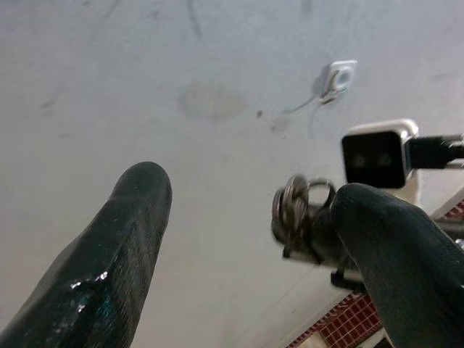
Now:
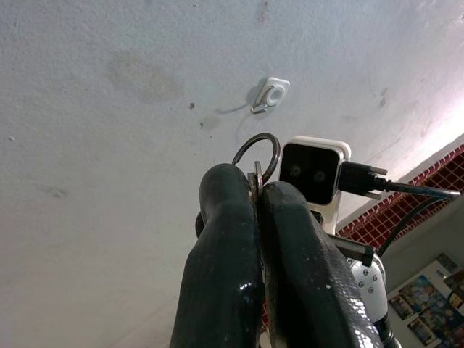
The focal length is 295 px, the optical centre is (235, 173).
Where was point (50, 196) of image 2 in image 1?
hidden
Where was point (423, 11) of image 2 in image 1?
out of view
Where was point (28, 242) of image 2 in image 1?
hidden
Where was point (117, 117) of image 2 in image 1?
[195, 142]
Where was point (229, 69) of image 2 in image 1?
[288, 68]
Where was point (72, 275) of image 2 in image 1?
[187, 284]
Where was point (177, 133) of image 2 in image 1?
[252, 142]
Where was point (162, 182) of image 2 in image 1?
[247, 190]
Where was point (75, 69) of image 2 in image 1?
[152, 112]
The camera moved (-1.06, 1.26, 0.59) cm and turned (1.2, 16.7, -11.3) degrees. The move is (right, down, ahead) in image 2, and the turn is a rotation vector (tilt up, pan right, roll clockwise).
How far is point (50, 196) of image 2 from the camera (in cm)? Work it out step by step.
Same point in image 1: hidden, so can't triangulate
Estimated depth ≈ 34.6 cm
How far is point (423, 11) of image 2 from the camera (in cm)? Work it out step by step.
Same point in image 1: out of view, so can't triangulate
Estimated depth ≈ 48.0 cm
